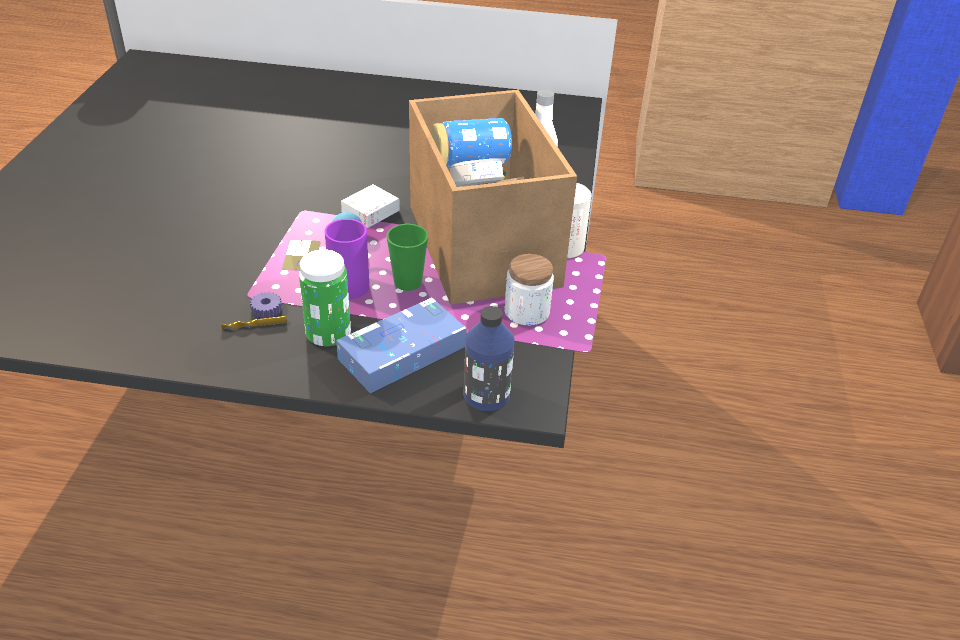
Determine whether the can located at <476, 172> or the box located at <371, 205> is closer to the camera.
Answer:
the can
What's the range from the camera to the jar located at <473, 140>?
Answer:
~5.1ft
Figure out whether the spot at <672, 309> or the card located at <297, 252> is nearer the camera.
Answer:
the card located at <297, 252>
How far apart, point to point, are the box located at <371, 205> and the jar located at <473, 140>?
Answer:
~0.8ft
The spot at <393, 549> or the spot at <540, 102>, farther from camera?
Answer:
the spot at <393, 549>
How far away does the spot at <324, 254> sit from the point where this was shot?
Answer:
~4.5ft
